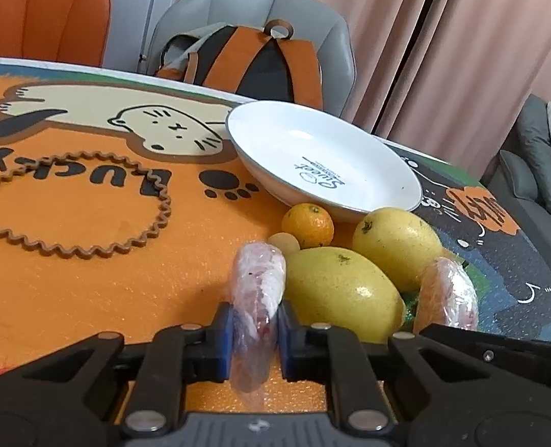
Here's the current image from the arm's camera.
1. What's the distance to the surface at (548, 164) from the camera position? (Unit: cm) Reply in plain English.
The image puts the surface at (548, 164) at a depth of 170.9 centimetres.
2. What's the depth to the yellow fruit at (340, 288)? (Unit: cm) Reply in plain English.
The yellow fruit at (340, 288) lies at roughly 20.4 centimetres from the camera.
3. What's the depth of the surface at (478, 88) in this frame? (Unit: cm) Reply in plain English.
Seen from the camera, the surface at (478, 88) lies at a depth of 164.3 centimetres.
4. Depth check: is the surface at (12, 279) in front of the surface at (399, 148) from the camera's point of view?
Yes.
